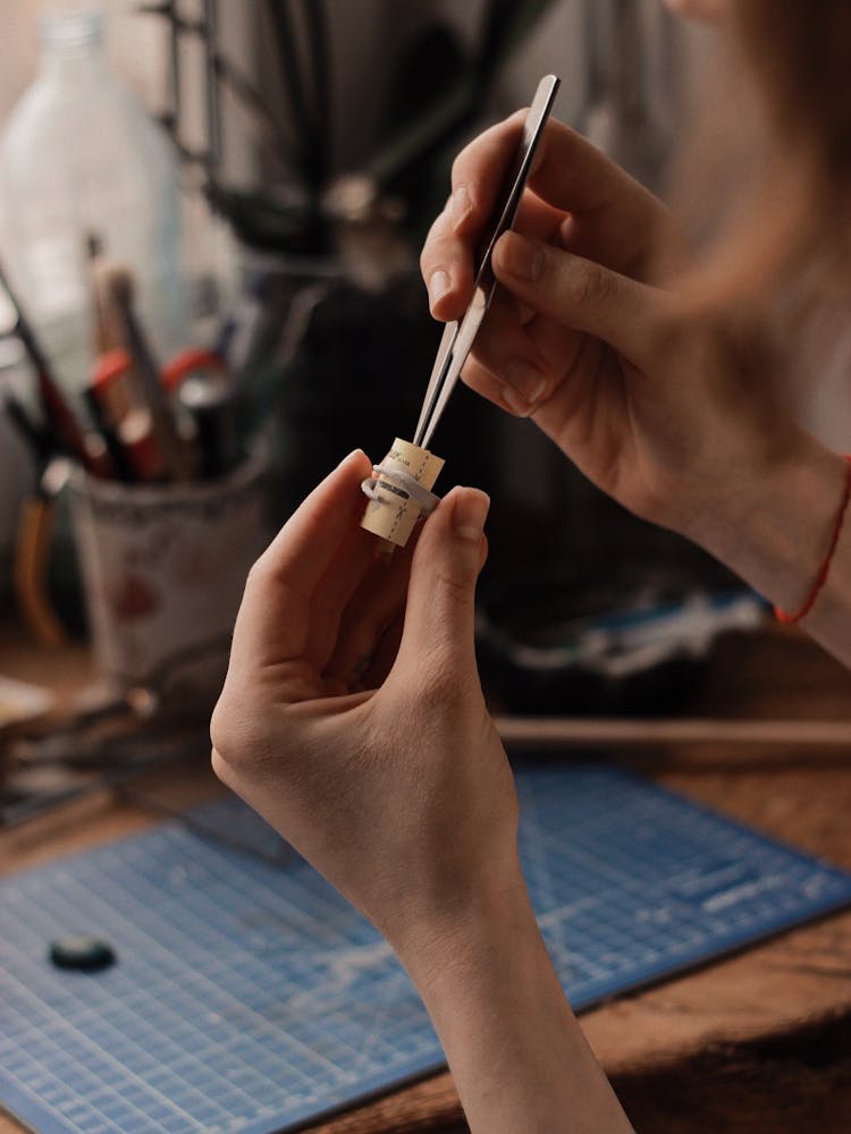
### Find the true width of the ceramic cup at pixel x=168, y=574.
0.088 metres.

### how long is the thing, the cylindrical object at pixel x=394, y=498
0.030 metres.

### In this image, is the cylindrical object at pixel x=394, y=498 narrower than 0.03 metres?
Yes.

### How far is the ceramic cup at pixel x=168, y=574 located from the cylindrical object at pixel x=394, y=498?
0.320 metres.

